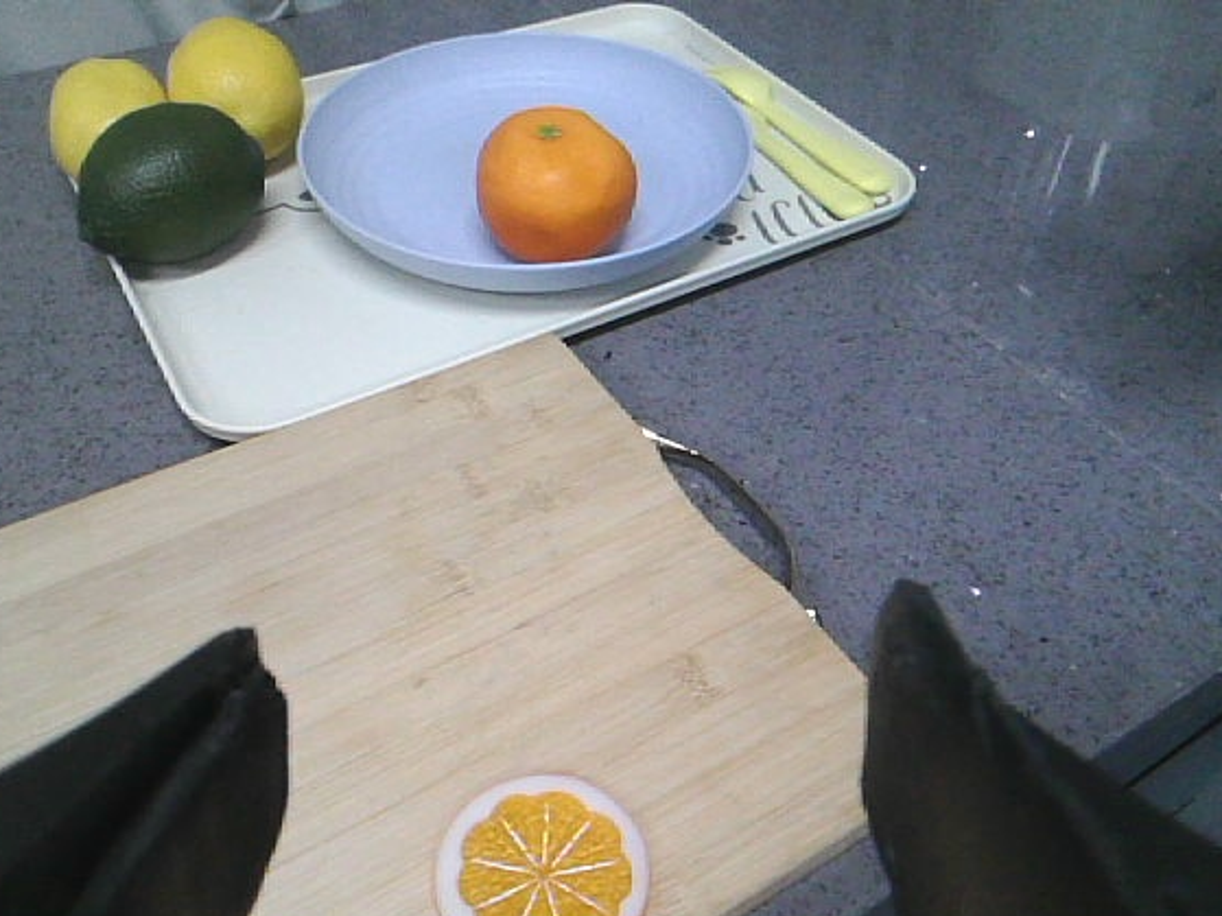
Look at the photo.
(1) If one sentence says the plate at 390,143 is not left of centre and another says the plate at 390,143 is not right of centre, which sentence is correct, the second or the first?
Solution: the second
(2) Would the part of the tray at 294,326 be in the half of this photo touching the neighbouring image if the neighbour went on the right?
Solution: no
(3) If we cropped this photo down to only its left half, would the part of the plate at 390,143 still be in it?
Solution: yes
